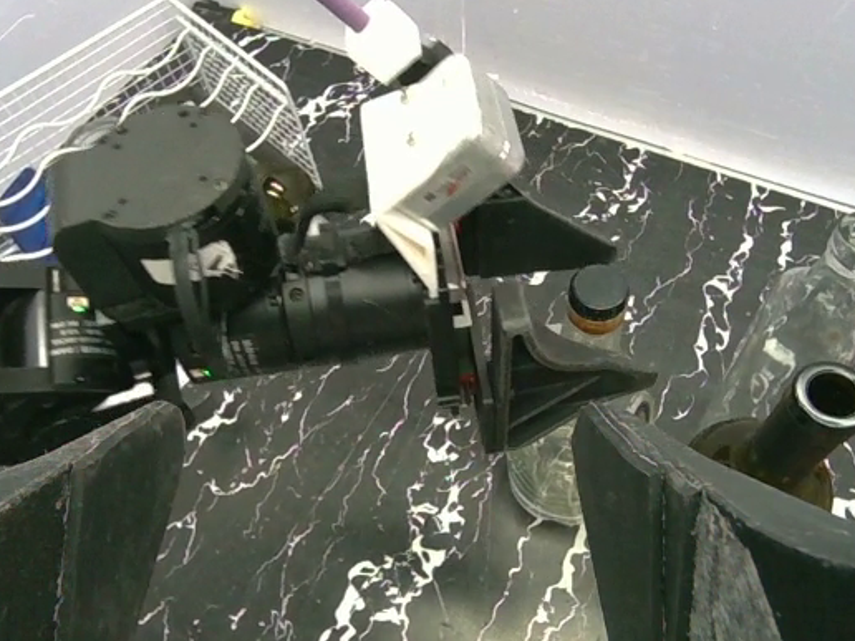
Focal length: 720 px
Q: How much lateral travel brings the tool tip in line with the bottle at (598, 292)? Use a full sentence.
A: The lateral shift required before the jaws line up with the bottle at (598, 292) is 98 millimetres right.
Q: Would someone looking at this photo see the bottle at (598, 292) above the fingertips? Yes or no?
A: Yes.
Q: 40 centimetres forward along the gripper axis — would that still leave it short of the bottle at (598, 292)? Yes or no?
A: No.
